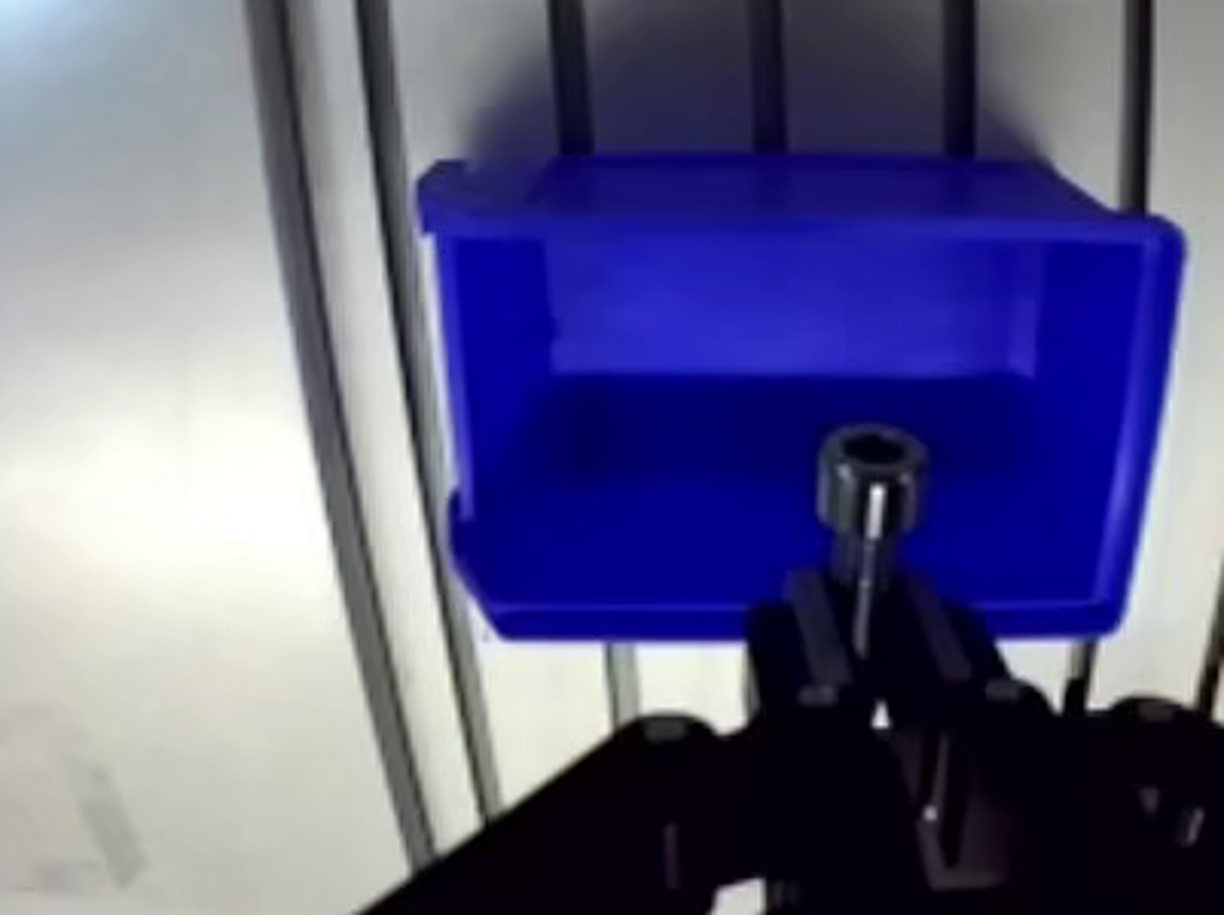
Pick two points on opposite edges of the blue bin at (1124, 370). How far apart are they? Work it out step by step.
Actual size ≈ 16.7 cm
Edges: (447, 399), (1164, 399)
Size in the image = 1164 − 447 = 717 px
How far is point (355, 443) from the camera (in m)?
0.335
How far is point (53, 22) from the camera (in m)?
0.266
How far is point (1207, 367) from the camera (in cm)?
31.4
